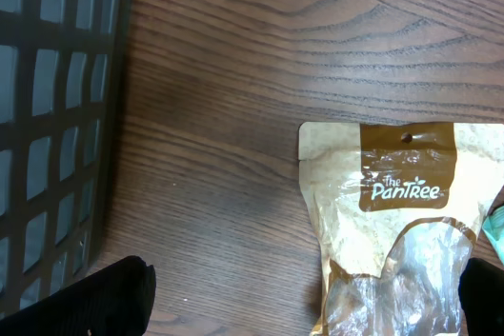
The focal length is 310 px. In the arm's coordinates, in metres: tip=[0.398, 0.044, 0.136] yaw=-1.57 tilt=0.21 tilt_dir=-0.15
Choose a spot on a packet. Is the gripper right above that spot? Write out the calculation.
Packet: pixel (402, 183)
Spot straight below the gripper: (290, 163)
Error right in the picture ≈ 0.079 m
Error up in the picture ≈ -0.009 m
Picture right, in the arm's axes = (cos(yaw), sin(yaw)) = (cos(-1.57), sin(-1.57)) = (0.001, -1.000)
Picture up, in the arm's axes = (-sin(yaw), cos(yaw)) = (1.000, 0.001)
Move = error right × picture right + error up × picture up = 0.079 × (0.001, -1.000) + (-0.009) × (1.000, 0.001) = (-0.009, -0.079) m
New position = tip + move = (0.398, 0.044) + (-0.009, -0.079) = (0.389, -0.035) m
Length of the move = √((-0.009)² + (-0.079)²) = 0.080 m
Lined up (within 0.02 m)? 0.080 ≥ 0.02, so no
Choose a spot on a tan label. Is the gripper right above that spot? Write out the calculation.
Tan label: pixel (408, 151)
Spot straight below the gripper: (290, 163)
Error right in the picture ≈ 0.082 m
Error up in the picture ≈ 0.013 m
Picture right, in the arm's axes = (cos(yaw), sin(yaw)) = (cos(-1.57), sin(-1.57)) = (0.001, -1.000)
Picture up, in the arm's axes = (-sin(yaw), cos(yaw)) = (1.000, 0.001)
Move = error right × picture right + error up × picture up = 0.082 × (0.001, -1.000) + 0.013 × (1.000, 0.001) = (0.013, -0.082) m
New position = tip + move = (0.398, 0.044) + (0.013, -0.082) = (0.411, -0.038) m
Length of the move = √(0.013² + (-0.082)²) = 0.083 m
Lined up (within 0.02 m)? 0.083 ≥ 0.02, so no
